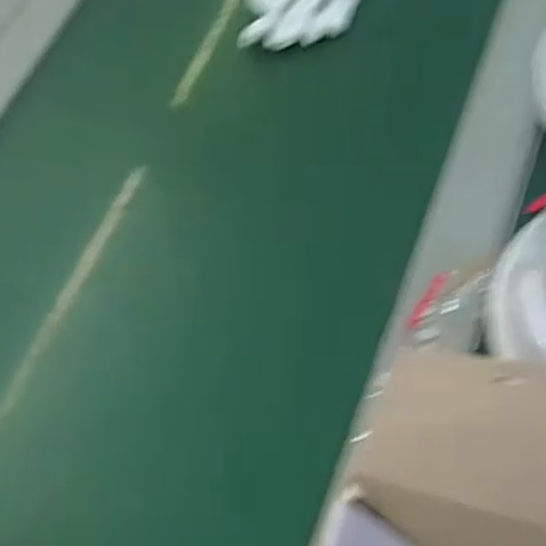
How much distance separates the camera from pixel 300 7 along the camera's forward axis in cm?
49.5

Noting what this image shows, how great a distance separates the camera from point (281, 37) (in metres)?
0.482

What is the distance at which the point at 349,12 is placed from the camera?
491 millimetres

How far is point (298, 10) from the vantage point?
0.493 meters

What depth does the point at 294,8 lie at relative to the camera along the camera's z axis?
0.494m

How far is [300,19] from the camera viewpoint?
0.489 metres
